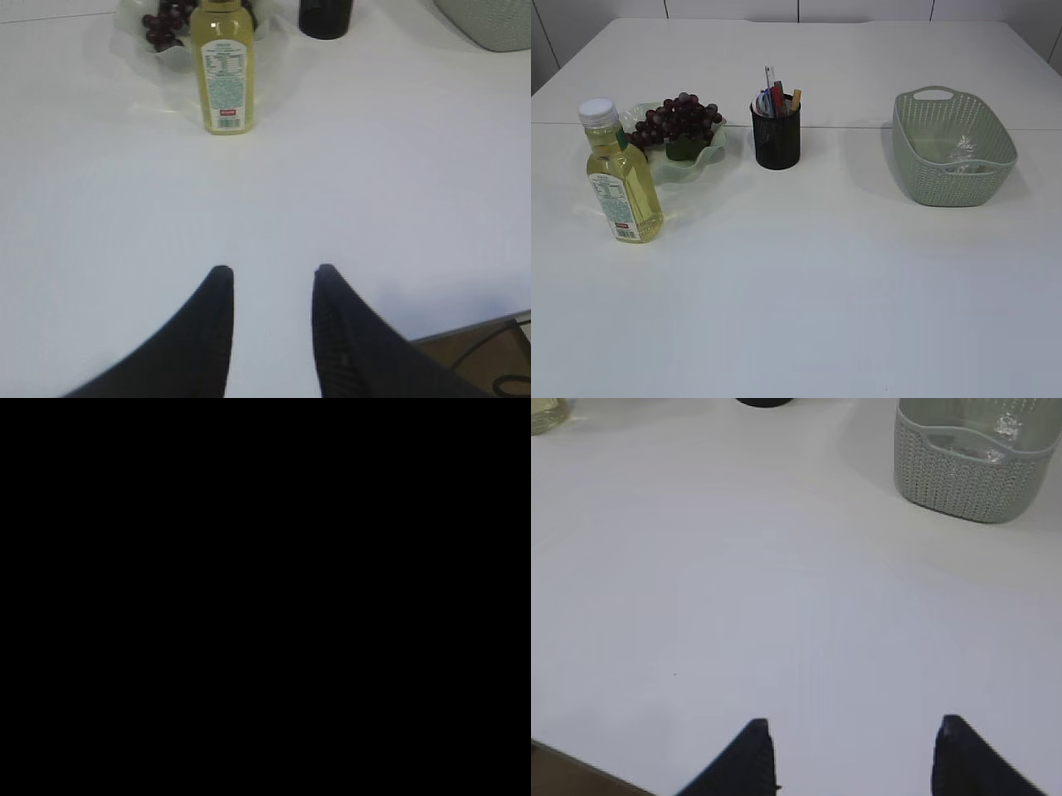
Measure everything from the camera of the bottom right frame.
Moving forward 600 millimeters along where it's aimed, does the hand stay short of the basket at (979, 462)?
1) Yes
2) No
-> 2
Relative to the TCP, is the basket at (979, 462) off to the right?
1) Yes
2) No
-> 1
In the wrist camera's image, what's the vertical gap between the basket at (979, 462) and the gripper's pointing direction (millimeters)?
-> up: 19 millimeters
